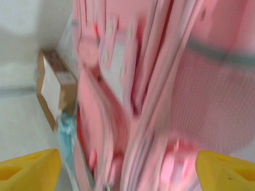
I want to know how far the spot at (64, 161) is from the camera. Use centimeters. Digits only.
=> 76.4
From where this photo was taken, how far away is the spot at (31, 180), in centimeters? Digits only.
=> 6.9
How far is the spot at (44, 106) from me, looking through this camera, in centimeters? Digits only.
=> 65.4
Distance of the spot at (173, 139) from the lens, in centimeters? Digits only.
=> 14.8
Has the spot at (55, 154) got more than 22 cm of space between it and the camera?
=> No
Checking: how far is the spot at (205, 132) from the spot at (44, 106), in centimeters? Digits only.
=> 65.2
